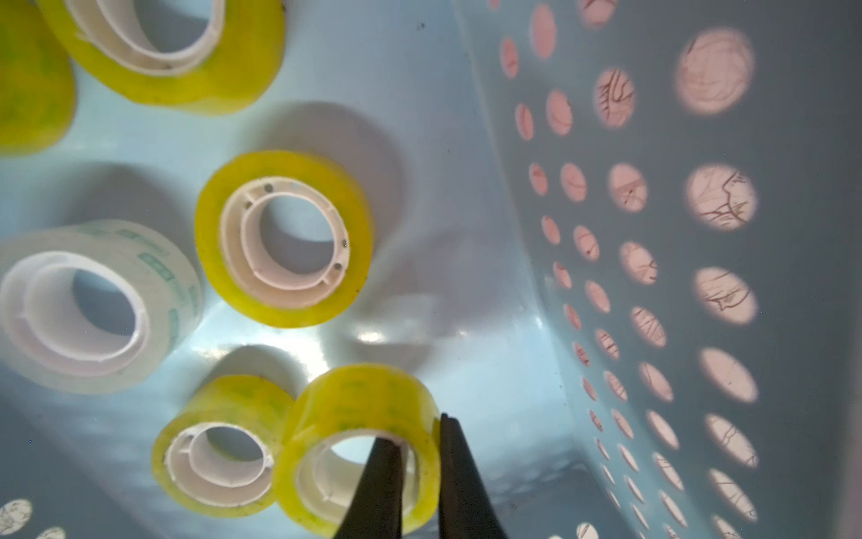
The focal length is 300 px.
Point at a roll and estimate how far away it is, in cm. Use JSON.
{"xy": [76, 358], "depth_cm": 9.1}
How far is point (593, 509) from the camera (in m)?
0.140
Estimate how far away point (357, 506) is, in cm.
6.3
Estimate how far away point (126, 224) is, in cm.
9.5
